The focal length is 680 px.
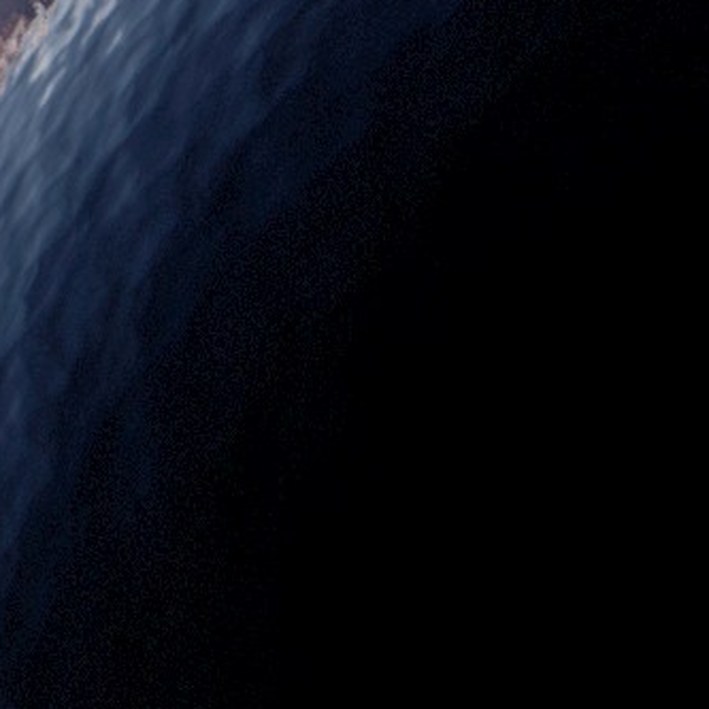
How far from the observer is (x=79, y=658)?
37.0 meters

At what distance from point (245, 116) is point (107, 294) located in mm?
17100

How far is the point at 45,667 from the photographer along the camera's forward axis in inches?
1512

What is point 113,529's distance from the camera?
39.7 metres

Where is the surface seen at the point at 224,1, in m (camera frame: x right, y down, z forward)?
(-11.88, -32.15, 61.08)

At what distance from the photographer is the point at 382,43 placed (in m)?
43.3

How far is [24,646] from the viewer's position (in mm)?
40334

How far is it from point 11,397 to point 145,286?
638 inches

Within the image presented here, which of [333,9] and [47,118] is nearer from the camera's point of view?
[333,9]

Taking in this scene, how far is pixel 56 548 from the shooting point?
139 ft

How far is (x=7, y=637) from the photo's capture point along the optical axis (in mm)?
41689

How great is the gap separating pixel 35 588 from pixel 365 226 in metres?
29.9

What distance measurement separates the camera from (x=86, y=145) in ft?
220

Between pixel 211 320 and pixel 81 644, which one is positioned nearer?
pixel 81 644

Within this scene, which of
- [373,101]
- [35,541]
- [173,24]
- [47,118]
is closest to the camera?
[373,101]

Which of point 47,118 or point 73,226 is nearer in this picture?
point 73,226

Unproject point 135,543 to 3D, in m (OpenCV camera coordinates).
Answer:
(-12.29, 10.51, 38.05)

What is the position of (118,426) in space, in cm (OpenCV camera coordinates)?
(-1528, 460, 4375)

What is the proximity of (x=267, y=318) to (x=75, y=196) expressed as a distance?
34.7 metres

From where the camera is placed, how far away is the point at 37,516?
1777 inches

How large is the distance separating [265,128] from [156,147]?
14229 mm

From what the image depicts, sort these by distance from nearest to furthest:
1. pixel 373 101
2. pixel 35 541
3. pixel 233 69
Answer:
pixel 373 101 → pixel 35 541 → pixel 233 69

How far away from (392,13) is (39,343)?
3723 centimetres
